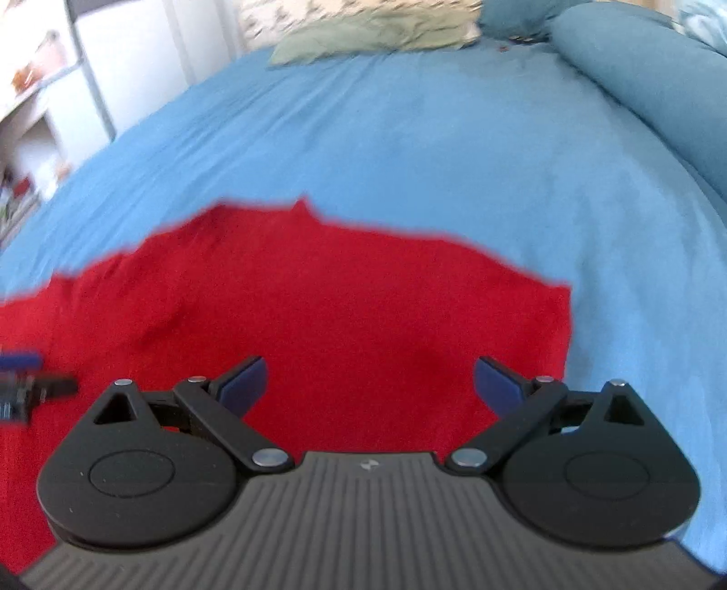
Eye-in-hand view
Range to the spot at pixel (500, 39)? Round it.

86 cm

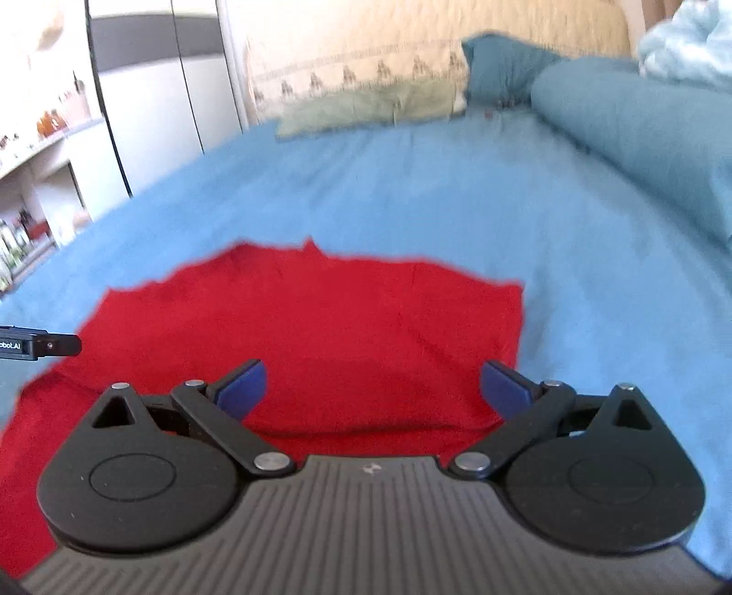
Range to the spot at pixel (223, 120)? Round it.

148 cm

